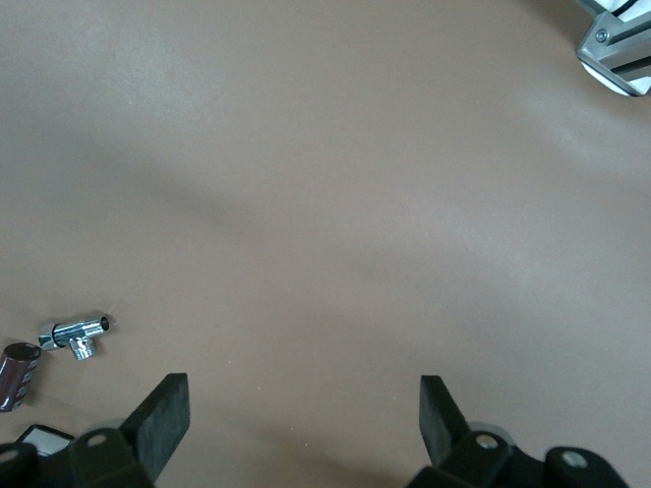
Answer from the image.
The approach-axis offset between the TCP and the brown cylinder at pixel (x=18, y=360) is 202 mm.
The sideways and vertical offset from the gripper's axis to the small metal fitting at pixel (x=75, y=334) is 233 mm to the left and 40 mm down.
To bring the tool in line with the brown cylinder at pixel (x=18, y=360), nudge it left.
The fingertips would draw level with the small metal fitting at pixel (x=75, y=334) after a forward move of 209 mm.
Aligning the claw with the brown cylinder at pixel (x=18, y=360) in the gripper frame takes 285 mm to the left and 62 mm down.
